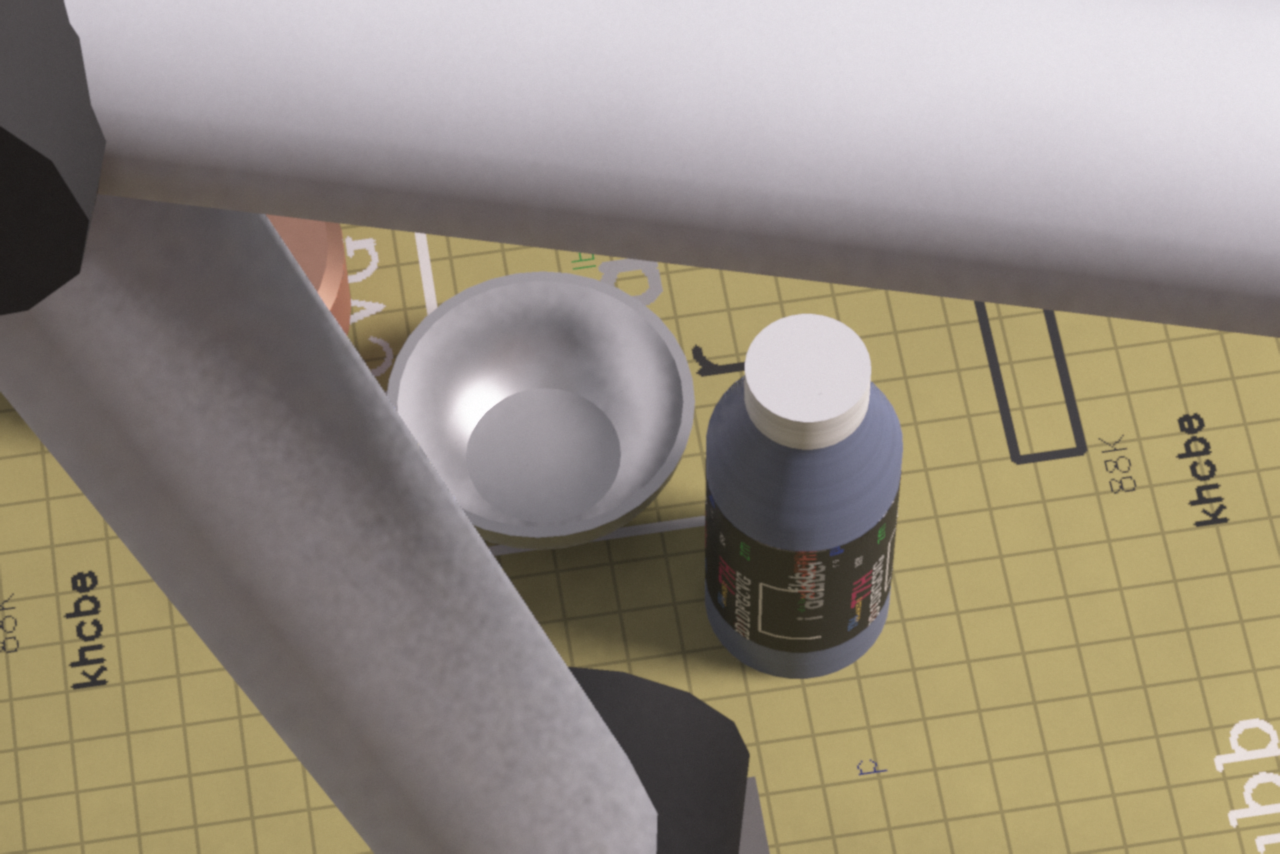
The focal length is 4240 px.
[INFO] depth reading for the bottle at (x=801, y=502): 1022 mm
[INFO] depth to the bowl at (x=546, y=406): 1133 mm
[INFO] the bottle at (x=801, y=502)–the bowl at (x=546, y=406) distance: 131 mm
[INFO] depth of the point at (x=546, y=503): 1118 mm
